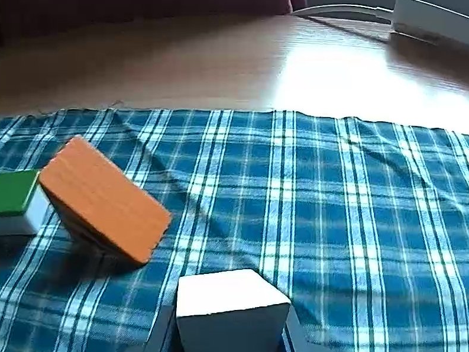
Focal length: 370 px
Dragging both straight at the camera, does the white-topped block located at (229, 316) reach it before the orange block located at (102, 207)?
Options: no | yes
yes
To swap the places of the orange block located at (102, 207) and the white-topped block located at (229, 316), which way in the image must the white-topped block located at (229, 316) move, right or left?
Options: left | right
left
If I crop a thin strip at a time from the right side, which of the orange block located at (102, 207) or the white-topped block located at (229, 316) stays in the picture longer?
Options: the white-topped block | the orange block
the orange block
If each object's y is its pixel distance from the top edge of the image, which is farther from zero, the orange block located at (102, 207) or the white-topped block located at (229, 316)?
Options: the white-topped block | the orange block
the white-topped block
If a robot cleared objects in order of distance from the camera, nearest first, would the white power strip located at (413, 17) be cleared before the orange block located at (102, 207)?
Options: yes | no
no
